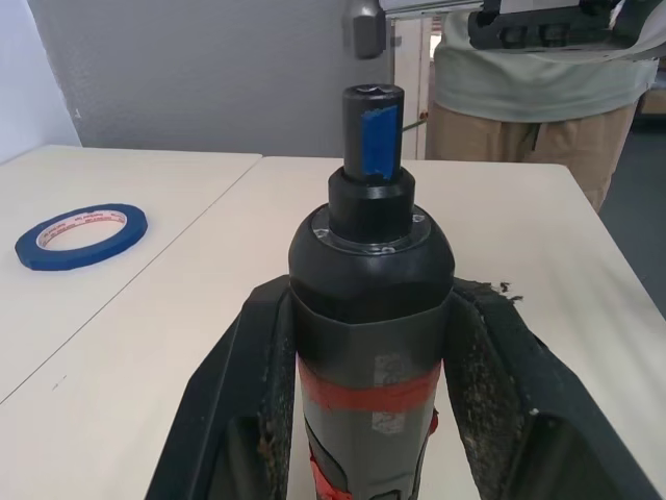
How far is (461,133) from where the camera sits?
0.86m

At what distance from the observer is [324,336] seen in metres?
0.08

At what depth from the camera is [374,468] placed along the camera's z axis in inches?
3.77

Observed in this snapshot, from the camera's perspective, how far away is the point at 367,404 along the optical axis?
8.5 centimetres

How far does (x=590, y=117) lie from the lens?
80.1 cm

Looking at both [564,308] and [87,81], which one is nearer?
[564,308]

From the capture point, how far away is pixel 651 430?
0.20 metres

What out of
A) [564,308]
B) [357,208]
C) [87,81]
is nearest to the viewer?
[357,208]

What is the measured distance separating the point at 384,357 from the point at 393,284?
1.6 centimetres

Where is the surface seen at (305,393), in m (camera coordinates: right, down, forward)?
(-0.007, 0.033, 0.096)

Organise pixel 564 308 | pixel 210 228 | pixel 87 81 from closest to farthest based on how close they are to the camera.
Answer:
pixel 564 308 < pixel 210 228 < pixel 87 81

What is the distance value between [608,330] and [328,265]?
0.26m

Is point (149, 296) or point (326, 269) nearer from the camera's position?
point (326, 269)

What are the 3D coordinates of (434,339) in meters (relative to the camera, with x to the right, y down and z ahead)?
(0.020, 0.017, 0.081)

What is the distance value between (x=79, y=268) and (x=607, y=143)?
94.7 centimetres

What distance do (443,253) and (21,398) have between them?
0.28m

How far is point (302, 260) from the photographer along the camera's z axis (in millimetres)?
79

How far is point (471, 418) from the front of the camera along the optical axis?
2.92 inches

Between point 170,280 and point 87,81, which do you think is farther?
point 87,81

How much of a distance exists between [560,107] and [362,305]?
893mm

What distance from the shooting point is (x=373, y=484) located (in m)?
0.10

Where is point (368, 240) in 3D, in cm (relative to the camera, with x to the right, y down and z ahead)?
(0.6, -0.2, 7.5)
